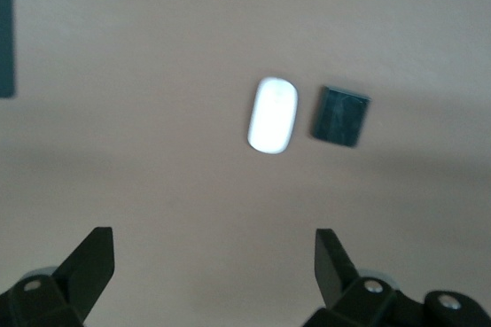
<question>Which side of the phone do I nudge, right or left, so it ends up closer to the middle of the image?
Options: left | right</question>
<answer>right</answer>
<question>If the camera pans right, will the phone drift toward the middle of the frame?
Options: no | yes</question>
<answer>yes</answer>
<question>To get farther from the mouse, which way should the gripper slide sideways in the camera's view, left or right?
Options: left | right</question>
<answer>left</answer>
